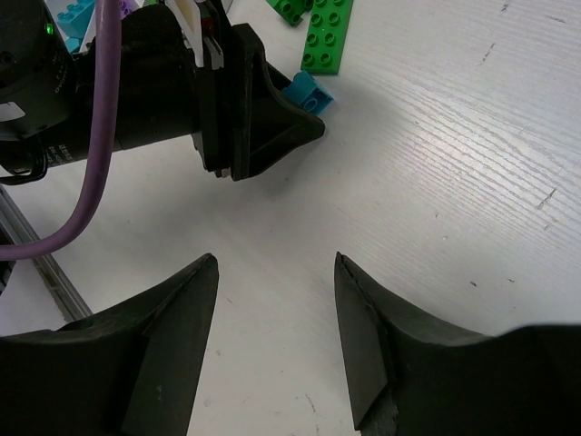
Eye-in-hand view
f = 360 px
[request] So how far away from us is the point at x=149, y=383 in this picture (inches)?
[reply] Approximately 3.1 inches.
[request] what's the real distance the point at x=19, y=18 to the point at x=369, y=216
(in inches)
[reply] Approximately 8.9 inches.
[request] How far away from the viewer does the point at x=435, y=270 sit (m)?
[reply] Approximately 0.249 meters.
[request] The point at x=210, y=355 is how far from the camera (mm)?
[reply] Approximately 349 millimeters.
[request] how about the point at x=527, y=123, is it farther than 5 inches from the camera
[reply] Yes.
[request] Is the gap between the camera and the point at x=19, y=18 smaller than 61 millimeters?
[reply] No.
